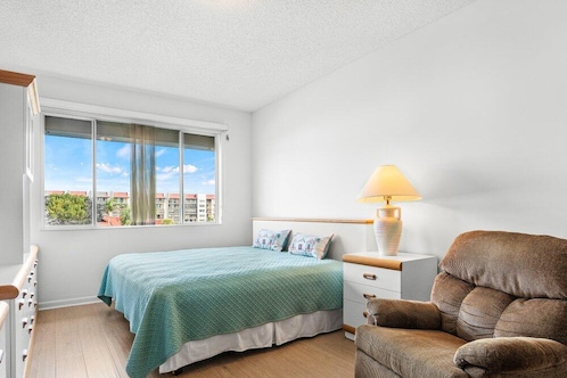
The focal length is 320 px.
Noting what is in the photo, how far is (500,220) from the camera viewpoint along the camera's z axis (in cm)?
251

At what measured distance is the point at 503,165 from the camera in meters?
2.52

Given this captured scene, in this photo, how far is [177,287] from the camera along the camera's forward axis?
2.18 m

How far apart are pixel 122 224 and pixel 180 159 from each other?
4.03 feet

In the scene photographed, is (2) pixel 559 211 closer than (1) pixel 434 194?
Yes

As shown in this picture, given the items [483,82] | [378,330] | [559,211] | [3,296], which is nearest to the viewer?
[3,296]

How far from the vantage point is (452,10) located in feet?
9.35

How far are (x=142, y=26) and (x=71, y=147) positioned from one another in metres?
2.04

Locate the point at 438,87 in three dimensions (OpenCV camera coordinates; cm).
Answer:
(130, -86, 295)

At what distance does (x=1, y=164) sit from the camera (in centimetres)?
201

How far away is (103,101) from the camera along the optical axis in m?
3.95

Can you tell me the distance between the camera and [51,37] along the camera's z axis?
2.80m

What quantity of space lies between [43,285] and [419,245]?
403cm

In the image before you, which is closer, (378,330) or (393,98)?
(378,330)

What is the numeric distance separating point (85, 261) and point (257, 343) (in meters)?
2.55

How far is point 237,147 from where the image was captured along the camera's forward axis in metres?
5.20

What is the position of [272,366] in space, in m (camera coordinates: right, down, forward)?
(-0.09, 1.29, 2.30)

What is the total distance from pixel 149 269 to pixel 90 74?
8.06ft

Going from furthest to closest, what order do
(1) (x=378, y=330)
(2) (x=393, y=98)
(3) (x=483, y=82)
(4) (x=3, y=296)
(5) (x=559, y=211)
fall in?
1. (2) (x=393, y=98)
2. (3) (x=483, y=82)
3. (5) (x=559, y=211)
4. (1) (x=378, y=330)
5. (4) (x=3, y=296)

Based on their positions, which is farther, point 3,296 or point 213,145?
point 213,145

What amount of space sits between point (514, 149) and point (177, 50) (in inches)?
116

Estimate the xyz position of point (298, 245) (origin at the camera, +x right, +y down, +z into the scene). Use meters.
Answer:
(0.16, 0.66, 3.74)

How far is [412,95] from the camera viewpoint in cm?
313
